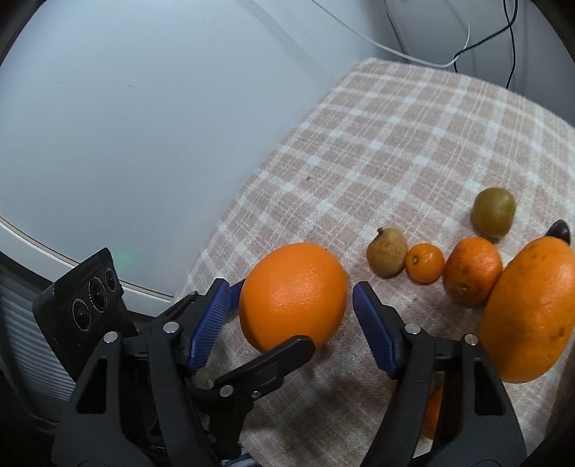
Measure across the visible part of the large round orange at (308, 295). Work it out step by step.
Actual size: about 5.9 cm
Edges: (239, 300), (347, 293)
Apparent size = sqrt((347 - 239)^2 + (300 - 293)^2) = 108 px
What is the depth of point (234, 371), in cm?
8.8
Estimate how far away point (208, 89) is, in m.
0.19
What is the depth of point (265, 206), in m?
0.23
